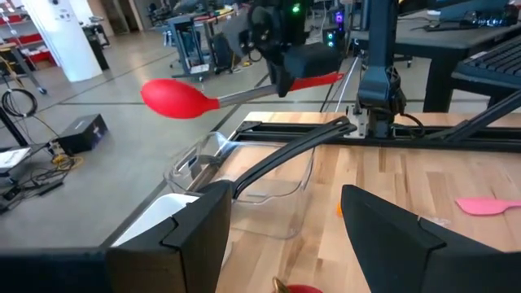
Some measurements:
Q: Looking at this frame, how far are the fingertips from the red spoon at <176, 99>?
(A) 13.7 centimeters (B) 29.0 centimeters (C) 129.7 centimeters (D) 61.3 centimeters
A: (B)
